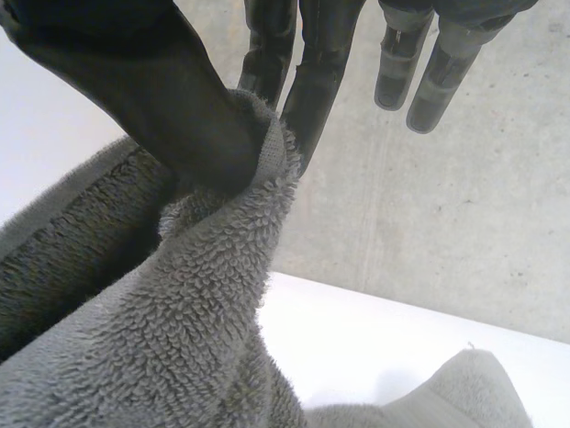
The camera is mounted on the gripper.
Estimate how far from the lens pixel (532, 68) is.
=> Around 0.477 m.
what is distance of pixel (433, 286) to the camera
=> Around 0.545 m.
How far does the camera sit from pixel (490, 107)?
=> Around 0.502 m.
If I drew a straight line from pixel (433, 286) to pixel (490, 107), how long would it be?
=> Around 0.267 m.
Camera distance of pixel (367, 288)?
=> Around 0.592 m.
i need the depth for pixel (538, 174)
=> Around 0.480 m.
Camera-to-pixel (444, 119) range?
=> Around 0.528 m.
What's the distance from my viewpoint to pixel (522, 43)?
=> Around 0.481 m.
